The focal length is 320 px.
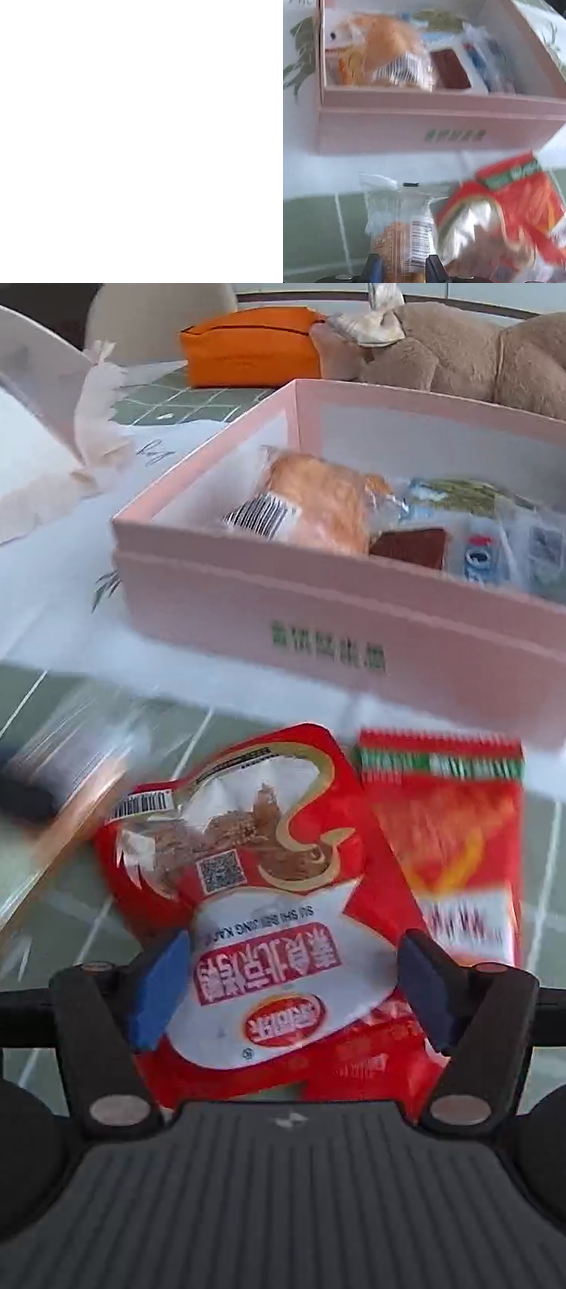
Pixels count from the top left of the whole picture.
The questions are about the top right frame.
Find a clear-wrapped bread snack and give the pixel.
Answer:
(399, 232)

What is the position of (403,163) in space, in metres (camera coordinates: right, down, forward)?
(-0.015, 0.016, 0.233)

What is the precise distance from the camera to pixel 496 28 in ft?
1.09

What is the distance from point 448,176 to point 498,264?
0.254 ft

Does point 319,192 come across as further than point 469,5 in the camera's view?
No

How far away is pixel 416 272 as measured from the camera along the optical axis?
119 millimetres

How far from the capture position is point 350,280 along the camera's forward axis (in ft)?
0.30

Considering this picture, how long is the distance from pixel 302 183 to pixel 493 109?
138mm

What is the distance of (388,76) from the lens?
204 mm

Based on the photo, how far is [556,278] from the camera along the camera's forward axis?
195 mm

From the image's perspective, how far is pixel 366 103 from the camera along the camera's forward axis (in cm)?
18.2

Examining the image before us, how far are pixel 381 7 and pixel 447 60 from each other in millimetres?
113

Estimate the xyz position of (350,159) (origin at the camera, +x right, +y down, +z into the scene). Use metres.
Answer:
(-0.052, 0.013, 0.222)

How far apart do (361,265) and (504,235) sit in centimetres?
9.7

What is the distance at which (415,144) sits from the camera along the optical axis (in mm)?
225

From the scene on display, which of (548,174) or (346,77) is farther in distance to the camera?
(548,174)

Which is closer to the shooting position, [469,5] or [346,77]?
[346,77]

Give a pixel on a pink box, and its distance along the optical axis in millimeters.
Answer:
[442,126], 214 millimeters

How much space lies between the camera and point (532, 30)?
0.924ft
